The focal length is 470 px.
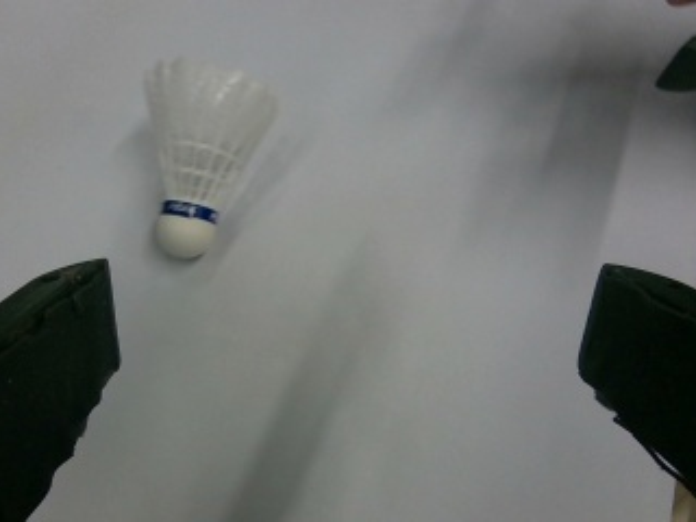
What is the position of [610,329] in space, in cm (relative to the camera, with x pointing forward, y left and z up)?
(8.5, -4.5, -1.2)

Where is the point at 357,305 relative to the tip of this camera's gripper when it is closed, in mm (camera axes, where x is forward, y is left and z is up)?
(107, -5, -13)

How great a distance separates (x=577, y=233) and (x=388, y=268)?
0.339 ft

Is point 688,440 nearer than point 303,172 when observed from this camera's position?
Yes

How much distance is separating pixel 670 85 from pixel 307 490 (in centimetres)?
21.1

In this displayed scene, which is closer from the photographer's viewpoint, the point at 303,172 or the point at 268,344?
the point at 268,344

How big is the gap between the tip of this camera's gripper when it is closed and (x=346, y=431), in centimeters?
10.6

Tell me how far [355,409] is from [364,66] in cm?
19.3

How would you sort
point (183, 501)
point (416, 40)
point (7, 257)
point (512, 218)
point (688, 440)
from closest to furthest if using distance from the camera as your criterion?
1. point (688, 440)
2. point (183, 501)
3. point (7, 257)
4. point (512, 218)
5. point (416, 40)

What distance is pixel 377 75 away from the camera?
0.277 metres

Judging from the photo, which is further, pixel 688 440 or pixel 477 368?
pixel 477 368

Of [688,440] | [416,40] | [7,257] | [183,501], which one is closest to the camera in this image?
[688,440]

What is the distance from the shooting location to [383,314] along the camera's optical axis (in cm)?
22.1

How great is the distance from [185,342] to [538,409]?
6.22 inches

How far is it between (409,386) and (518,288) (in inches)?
2.93

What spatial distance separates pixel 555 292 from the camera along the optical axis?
0.787 ft

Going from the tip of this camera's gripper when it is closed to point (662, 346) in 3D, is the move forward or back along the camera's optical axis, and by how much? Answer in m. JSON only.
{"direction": "back", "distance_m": 0.038}

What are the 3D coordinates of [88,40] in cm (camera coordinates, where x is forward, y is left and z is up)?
(25.6, 14.9, 12.7)

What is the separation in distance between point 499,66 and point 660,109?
99 millimetres

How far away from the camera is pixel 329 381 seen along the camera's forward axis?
20.5cm

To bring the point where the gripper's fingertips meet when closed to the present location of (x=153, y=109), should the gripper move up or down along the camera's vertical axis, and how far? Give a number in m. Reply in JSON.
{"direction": "up", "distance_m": 0.073}

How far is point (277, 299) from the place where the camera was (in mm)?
216

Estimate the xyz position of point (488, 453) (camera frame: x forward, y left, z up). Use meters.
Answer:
(0.205, -0.059, -0.081)

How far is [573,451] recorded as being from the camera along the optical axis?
211 millimetres

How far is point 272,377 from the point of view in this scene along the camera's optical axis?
202mm

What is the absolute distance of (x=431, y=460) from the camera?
20.0cm

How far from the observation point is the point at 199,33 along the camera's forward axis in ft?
0.887
